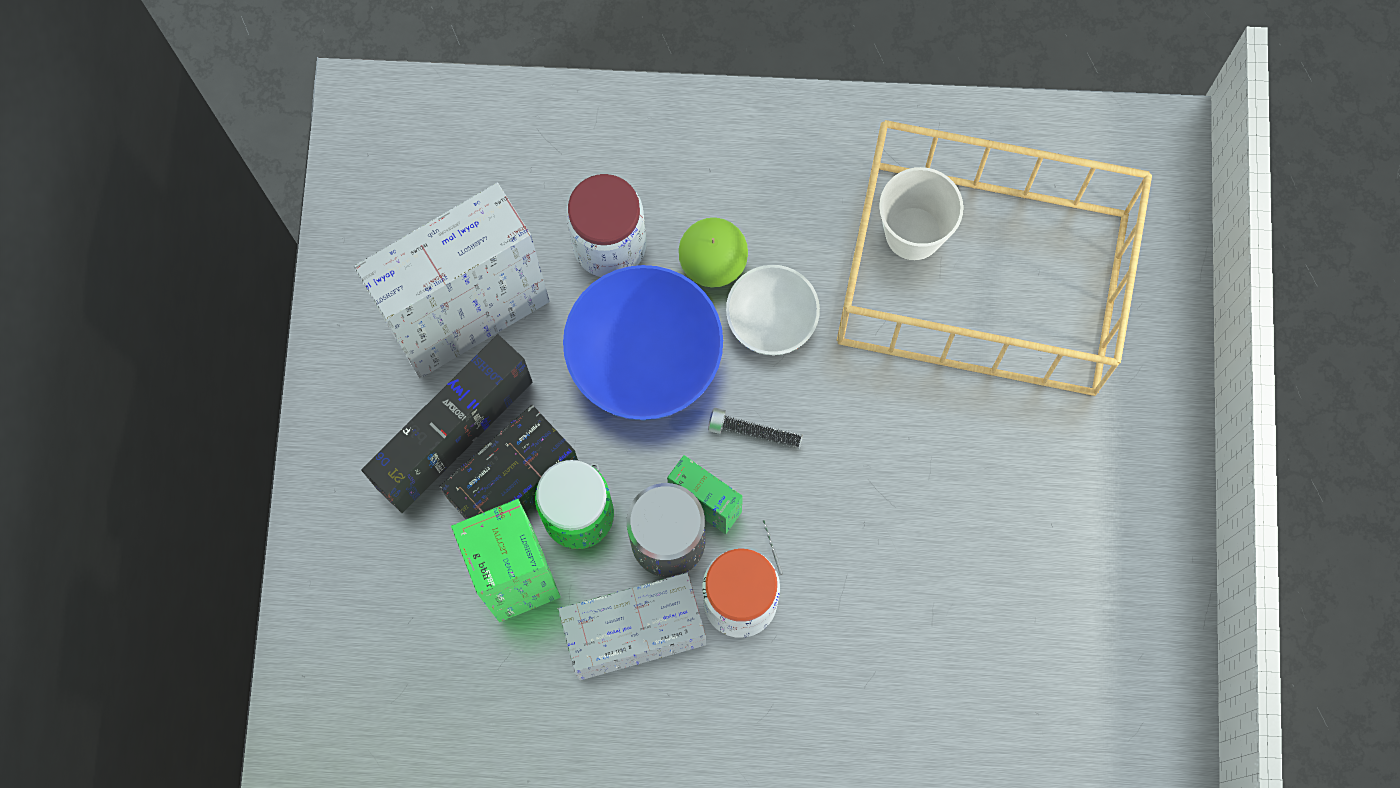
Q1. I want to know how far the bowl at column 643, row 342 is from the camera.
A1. 2.04 m

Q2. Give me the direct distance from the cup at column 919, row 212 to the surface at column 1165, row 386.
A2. 0.31 m

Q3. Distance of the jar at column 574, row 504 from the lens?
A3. 1.90 m

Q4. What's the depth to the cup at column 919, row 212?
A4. 2.07 m

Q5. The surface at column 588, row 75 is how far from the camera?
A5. 2.12 m

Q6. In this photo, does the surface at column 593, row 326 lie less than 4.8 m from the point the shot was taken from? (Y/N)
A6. Y

